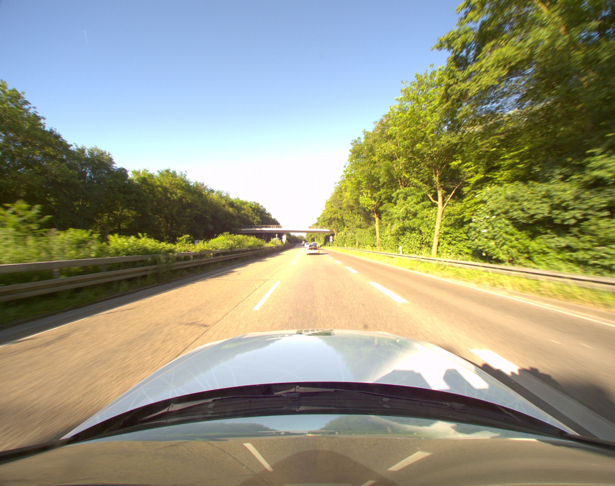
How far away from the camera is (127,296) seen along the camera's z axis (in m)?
7.07

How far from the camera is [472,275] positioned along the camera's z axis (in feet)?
27.9

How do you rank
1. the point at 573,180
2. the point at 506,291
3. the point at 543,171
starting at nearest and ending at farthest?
1. the point at 506,291
2. the point at 573,180
3. the point at 543,171

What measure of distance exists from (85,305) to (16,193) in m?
30.7

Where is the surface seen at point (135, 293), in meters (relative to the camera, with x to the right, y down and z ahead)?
(-5.73, 1.68, 7.50)

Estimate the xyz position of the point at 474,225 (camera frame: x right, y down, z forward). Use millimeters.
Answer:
(8200, -827, 11576)

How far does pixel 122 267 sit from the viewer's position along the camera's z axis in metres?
8.13

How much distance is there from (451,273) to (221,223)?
58172mm

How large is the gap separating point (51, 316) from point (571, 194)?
50.3 ft

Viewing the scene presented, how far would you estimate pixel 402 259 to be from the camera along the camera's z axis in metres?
14.8

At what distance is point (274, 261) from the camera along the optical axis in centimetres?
2124

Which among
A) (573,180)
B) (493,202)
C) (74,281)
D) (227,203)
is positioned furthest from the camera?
(227,203)

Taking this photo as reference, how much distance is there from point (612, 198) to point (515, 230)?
129 inches

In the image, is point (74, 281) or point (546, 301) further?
point (74, 281)

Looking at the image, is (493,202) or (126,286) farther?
(493,202)

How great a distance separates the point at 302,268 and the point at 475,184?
504 inches

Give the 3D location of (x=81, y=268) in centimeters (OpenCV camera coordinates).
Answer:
(-671, 79, 670)

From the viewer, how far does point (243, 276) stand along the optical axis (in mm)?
11410

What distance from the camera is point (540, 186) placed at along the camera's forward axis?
923 cm

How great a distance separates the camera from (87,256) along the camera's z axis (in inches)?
273

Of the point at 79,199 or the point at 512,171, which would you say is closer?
the point at 512,171

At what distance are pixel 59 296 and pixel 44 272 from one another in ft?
2.54

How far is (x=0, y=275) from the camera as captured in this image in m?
4.80
